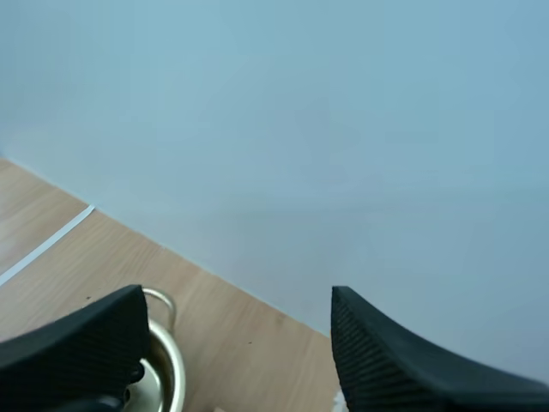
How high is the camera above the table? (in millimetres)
around 437 millimeters
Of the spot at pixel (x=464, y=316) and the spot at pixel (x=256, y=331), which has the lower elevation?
the spot at pixel (x=256, y=331)
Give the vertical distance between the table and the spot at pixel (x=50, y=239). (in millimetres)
around 0 millimeters
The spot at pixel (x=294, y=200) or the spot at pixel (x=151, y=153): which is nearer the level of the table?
the spot at pixel (x=151, y=153)
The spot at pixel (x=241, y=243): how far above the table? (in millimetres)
around 103 millimeters
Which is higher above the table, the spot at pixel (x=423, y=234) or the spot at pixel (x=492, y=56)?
the spot at pixel (x=492, y=56)
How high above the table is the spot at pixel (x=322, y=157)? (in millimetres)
around 271 millimeters
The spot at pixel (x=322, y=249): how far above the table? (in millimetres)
around 164 millimeters
